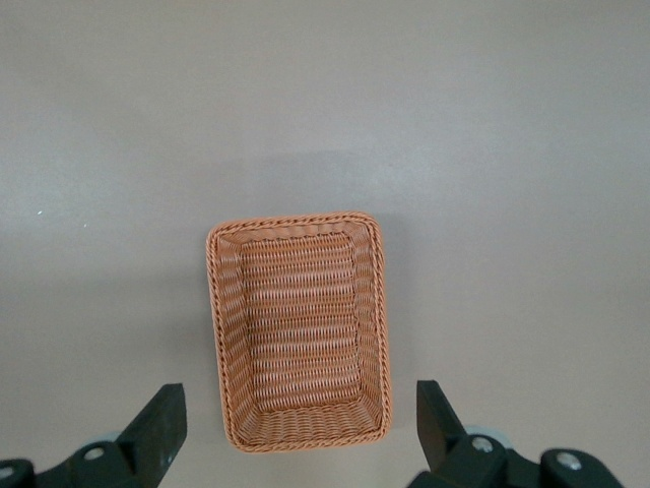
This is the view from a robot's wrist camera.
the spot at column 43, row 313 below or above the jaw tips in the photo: above
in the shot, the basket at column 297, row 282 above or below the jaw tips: above
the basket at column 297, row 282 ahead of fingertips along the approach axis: 440 mm
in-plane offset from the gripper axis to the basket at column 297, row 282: left 32 mm and down 47 mm
